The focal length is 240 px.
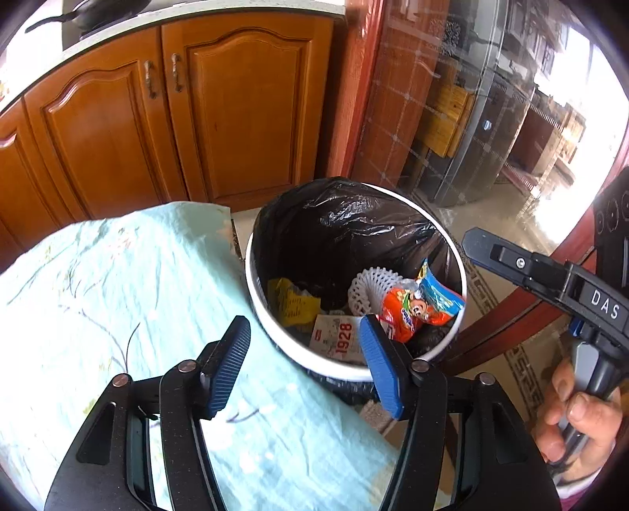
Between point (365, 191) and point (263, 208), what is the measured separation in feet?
0.375

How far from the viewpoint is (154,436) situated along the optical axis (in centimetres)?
11.9

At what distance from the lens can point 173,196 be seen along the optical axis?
0.698 meters

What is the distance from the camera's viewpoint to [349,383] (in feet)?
0.521

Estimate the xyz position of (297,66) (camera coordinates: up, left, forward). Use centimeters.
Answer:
(53.0, 1.5, 51.8)

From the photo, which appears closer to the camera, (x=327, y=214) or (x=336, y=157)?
(x=327, y=214)

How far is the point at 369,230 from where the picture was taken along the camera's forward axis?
266mm

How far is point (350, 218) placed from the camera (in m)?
0.261

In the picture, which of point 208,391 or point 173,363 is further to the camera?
point 173,363

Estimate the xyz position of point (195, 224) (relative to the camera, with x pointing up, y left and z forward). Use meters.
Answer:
(0.040, 0.124, 0.261)

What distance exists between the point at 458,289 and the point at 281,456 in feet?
0.666

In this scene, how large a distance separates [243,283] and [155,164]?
2.001 feet

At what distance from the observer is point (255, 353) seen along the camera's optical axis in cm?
17.1

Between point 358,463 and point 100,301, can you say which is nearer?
point 358,463

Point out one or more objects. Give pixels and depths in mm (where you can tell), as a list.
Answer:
- glass door (471, 117)
- white foam net (369, 283)
- orange snack packet (413, 310): 190 mm
- black liner (288, 236): 256 mm
- pale green floral cloth (117, 298): 184 mm
- yellow wrapper (293, 300): 239 mm

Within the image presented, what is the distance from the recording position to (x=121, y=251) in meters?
0.217

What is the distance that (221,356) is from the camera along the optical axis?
8.1cm

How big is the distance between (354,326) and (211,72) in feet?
2.132
